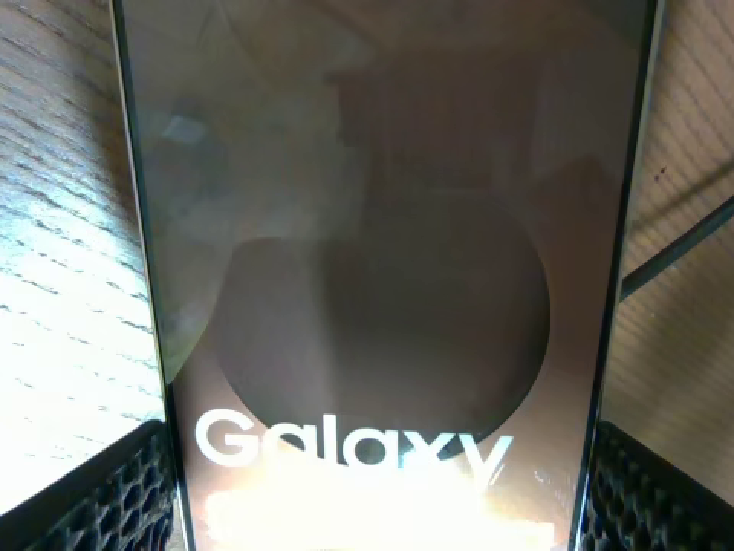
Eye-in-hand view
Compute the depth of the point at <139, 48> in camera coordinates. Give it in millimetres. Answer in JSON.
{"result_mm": 79}
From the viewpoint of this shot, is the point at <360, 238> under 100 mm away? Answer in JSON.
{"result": true}
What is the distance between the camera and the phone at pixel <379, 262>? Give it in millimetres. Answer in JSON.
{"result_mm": 80}
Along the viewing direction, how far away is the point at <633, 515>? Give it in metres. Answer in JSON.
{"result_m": 0.082}
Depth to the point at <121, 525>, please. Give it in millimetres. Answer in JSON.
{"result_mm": 81}
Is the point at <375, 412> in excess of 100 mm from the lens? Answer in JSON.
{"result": false}
